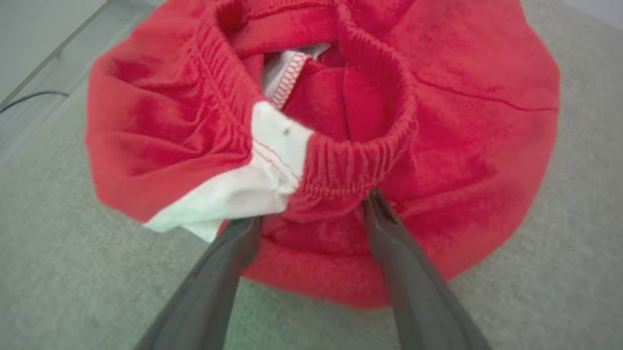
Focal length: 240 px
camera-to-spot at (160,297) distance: 0.087 meters
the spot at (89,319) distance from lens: 0.085 meters
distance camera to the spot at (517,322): 0.083 meters
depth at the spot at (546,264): 0.088 meters
